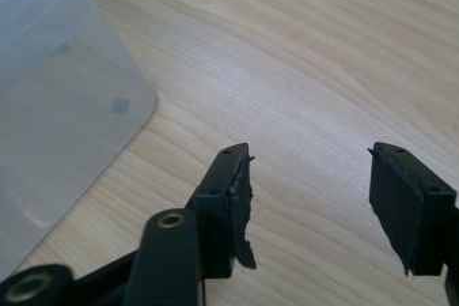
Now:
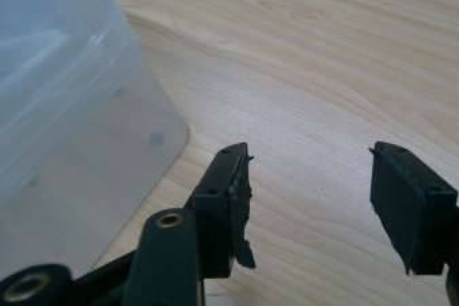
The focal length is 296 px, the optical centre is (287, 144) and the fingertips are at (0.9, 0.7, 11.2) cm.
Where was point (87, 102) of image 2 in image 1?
[23, 55]
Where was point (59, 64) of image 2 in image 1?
out of view
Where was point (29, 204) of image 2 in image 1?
out of view
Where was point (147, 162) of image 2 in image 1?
[106, 132]
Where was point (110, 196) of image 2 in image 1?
[63, 167]
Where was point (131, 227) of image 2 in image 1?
[85, 203]
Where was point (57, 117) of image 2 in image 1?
out of view
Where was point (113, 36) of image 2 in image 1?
out of view
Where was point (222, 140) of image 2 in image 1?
[194, 113]
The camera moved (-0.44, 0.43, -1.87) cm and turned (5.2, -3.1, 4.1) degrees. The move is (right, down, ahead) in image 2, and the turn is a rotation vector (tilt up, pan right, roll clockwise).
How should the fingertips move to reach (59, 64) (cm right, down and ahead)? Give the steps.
Same point in image 1: out of view, so can't triangulate
Depth by eye ≈ 13.0 cm
Right of the camera = (x − centre x) × depth / focal length = (59 − 287) × 13.0 / 296 = -10.0 cm
Down from the camera = (y − centre y) × depth / focal length = (64 − 144) × 13.0 / 296 = -3.5 cm
Offset = (right, down, depth) − fingertips = (-10.0, -3.5, 13.0) − (0.9, 0.7, 11.2) = (-10.9, -4.2, 1.8) cm
Between the fingers? no
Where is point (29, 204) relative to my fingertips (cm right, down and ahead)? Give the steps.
Same point in image 1: out of view, so can't triangulate
Depth by eye ≈ 20.8 cm
Right of the camera ≈ -18.3 cm
Down from the camera ≈ 4.3 cm
Offset = (right, down, depth) − fingertips = (-18.3, 4.3, 20.8) − (0.9, 0.7, 11.2) = (-19.2, 3.6, 9.6) cm
Between the fingers? no
